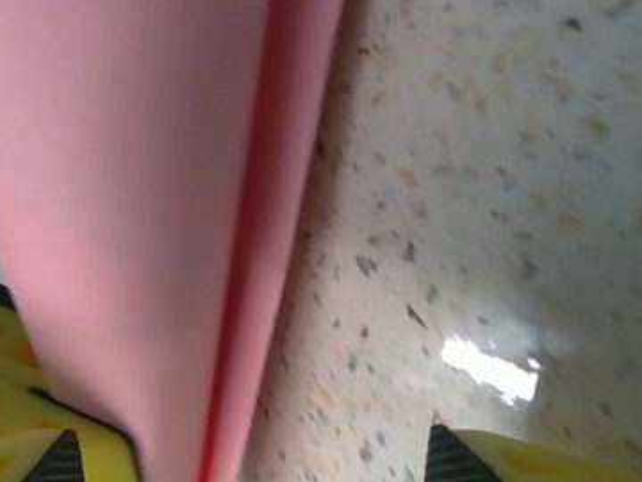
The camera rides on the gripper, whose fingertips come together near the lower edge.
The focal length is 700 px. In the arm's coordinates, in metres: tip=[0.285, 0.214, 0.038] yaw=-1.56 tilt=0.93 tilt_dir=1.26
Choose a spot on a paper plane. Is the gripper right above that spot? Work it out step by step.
Paper plane: at (154, 127)
Where the gripper would land: (410, 394)
Error right in the picture ≈ -0.024 m
Error up in the picture ≈ 0.043 m
Picture right, in the arm's axes = (cos(yaw), sin(yaw)) = (cos(-1.56), sin(-1.56)) = (0.011, -1.000)
Picture up, in the arm's axes = (-sin(yaw), cos(yaw)) = (1.000, 0.011)
Move = error right × picture right + error up × picture up = -0.024 × (0.011, -1.000) + 0.043 × (1.000, 0.011) = (0.043, 0.024) m
Goal = tip + move = (0.285, 0.214) + (0.043, 0.024) = (0.328, 0.238) m
Length of the move = √(0.043² + 0.024²) = 0.049 m
Lined up (within 0.02 m)? 0.049 ≥ 0.02, so no
